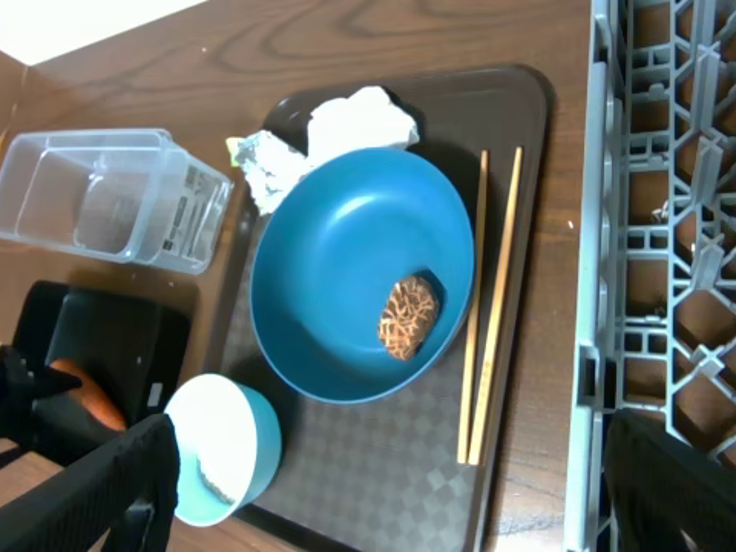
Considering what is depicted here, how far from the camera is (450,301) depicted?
37.9cm

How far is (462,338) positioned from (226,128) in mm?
389

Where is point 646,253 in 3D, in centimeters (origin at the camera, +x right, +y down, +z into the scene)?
(18.0, -1.4, 31.0)

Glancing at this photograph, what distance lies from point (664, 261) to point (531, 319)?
9.6cm

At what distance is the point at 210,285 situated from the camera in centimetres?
54.1

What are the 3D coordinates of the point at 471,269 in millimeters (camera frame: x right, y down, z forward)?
(71, -5, 338)

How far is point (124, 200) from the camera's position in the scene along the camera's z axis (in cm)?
66.2

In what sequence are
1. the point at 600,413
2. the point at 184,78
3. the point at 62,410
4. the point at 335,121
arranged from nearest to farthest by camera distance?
1. the point at 600,413
2. the point at 335,121
3. the point at 62,410
4. the point at 184,78

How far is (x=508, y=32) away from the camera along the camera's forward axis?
0.42 m

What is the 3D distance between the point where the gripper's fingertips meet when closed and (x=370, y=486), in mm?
322

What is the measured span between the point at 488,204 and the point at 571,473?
0.22 meters

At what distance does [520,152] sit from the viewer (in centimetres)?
38.5

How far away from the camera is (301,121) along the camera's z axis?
52.4 cm

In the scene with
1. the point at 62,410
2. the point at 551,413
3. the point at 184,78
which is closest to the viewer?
the point at 551,413

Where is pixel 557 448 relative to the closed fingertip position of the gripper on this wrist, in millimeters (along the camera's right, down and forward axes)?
(122, 82, 232)

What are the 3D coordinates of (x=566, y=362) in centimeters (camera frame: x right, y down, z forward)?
(13.8, 6.0, 33.7)

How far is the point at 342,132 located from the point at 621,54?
242mm

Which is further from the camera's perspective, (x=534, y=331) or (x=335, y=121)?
(x=335, y=121)

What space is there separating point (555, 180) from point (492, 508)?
9.57 inches

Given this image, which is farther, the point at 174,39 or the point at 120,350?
the point at 174,39

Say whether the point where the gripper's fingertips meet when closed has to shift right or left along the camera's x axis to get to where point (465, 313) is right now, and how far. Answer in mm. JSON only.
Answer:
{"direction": "right", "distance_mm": 63}

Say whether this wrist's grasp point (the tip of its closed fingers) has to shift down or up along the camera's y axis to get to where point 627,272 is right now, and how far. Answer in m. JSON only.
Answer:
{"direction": "up", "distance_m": 0.037}

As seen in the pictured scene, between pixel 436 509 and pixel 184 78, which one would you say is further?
pixel 184 78

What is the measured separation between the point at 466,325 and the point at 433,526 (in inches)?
5.80

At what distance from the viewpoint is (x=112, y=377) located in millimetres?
586

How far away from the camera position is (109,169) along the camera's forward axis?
0.69 metres

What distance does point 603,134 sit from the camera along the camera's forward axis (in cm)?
26.4
